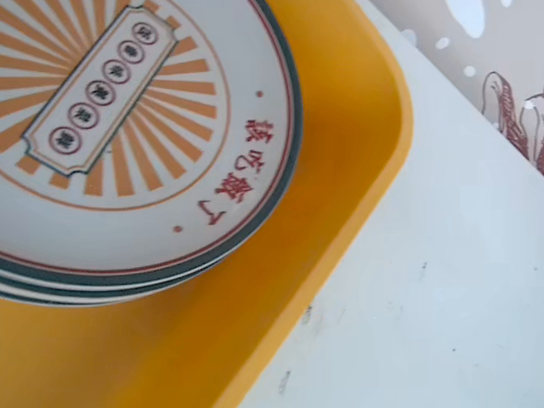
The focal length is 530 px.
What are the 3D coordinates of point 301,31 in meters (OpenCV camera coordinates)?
(0.018, -0.087, 0.288)

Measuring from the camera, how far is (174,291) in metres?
0.265

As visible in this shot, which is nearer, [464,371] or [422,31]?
[464,371]

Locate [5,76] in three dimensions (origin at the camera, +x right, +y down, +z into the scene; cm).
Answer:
(-9.9, -4.6, 23.0)

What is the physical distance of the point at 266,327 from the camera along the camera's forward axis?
8.09 inches

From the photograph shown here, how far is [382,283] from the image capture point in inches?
12.59

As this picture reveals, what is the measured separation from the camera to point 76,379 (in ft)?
0.787

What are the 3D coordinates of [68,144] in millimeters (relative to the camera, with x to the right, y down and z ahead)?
(-77, -22, 233)

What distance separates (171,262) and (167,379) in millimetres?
47

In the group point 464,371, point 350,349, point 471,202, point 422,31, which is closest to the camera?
point 350,349

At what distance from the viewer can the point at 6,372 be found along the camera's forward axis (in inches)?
9.13

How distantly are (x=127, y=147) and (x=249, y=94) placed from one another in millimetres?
64

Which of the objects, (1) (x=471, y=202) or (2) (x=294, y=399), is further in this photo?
(1) (x=471, y=202)

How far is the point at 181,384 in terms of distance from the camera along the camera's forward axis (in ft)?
0.714

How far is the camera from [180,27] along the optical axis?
0.271 m

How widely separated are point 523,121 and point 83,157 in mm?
338

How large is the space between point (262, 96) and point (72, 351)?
0.134 metres

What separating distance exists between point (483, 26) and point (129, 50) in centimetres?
25.4

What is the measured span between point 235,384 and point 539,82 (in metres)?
0.325

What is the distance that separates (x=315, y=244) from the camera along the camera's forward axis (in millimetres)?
233

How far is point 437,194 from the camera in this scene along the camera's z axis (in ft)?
1.182

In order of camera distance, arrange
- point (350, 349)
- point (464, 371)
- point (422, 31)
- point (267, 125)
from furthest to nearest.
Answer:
point (422, 31) > point (464, 371) > point (350, 349) > point (267, 125)
